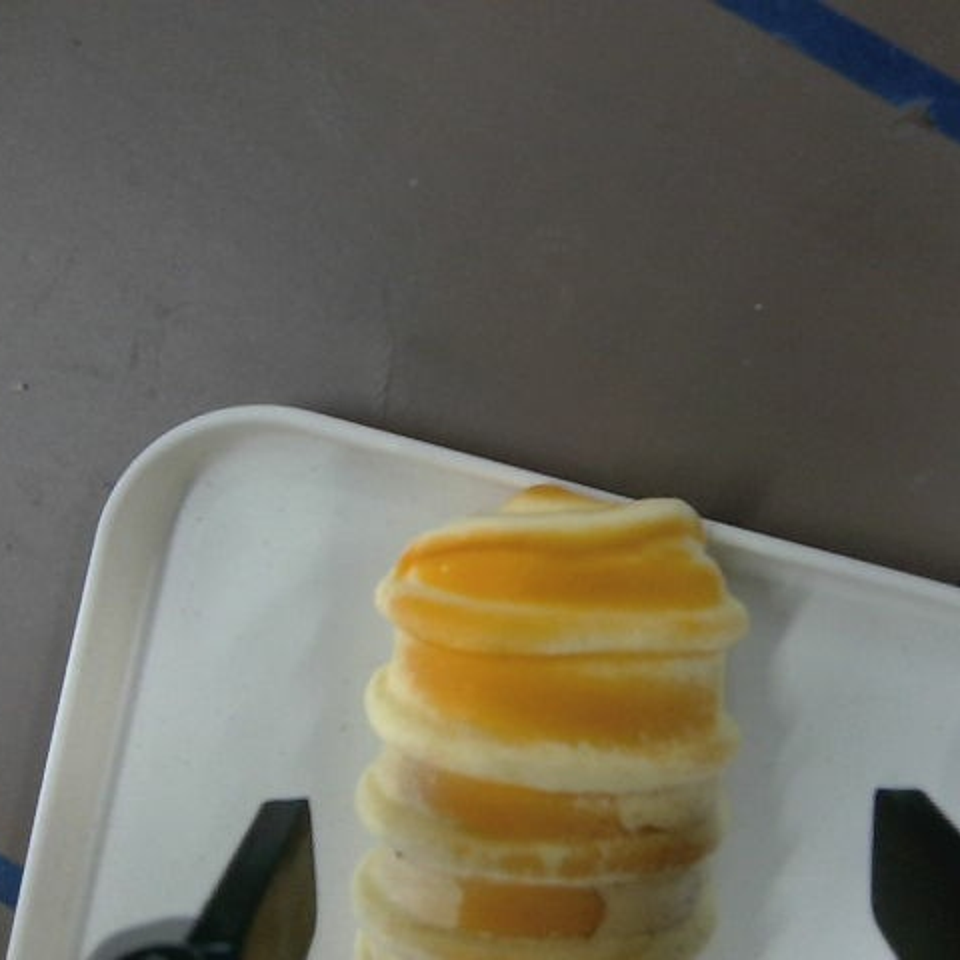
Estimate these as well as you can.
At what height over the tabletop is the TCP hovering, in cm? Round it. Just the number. 3
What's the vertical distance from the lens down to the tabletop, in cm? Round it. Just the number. 19
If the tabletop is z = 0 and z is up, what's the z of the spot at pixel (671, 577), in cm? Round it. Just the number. 3
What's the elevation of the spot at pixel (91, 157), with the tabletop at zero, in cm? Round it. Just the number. 0
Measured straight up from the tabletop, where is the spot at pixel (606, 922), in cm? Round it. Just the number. 4
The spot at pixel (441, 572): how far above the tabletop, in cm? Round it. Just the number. 3
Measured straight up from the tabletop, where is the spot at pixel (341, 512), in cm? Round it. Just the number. 0
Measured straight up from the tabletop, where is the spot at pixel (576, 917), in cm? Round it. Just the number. 4
